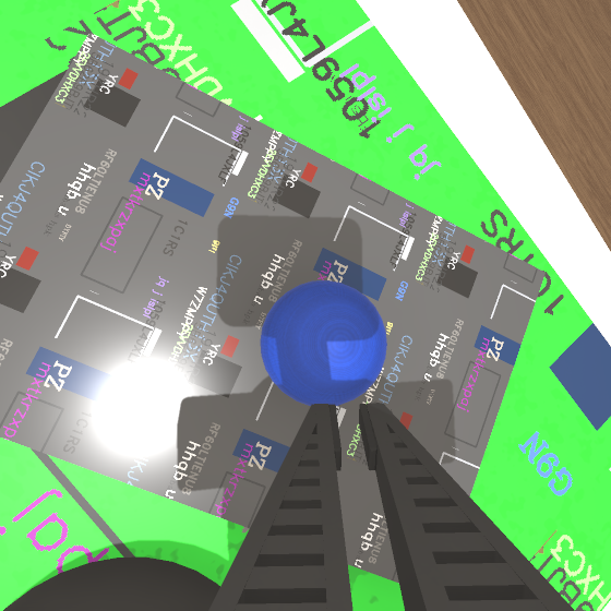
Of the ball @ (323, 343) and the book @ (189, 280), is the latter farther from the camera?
Yes.
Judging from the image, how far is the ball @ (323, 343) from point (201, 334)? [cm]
5.6 centimetres.
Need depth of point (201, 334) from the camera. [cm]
15.7 centimetres.
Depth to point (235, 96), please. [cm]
18.0 centimetres.
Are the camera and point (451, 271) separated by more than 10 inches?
No.
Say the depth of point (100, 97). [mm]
157 millimetres.
